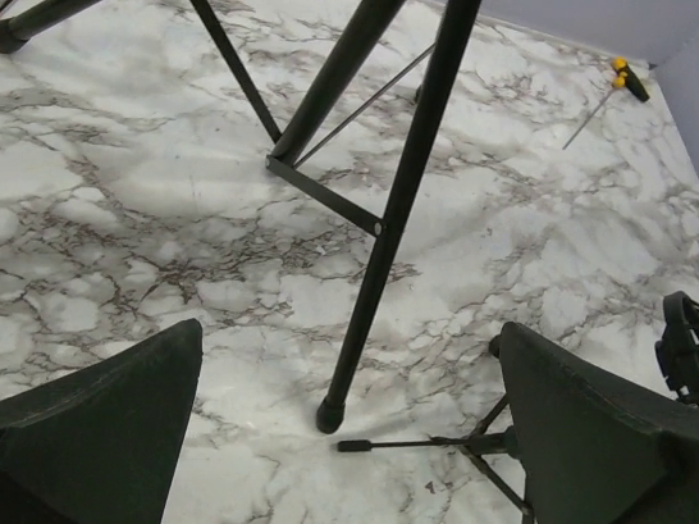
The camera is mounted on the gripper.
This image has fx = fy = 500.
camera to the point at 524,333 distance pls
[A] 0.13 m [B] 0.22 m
A

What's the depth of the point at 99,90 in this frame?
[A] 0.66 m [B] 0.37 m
B

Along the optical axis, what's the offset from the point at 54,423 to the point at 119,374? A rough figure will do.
0.02 m

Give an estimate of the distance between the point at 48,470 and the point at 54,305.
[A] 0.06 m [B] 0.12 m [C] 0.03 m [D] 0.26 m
D

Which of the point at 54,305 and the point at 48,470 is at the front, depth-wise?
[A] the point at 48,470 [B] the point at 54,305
A

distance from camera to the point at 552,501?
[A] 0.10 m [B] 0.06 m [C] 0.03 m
A

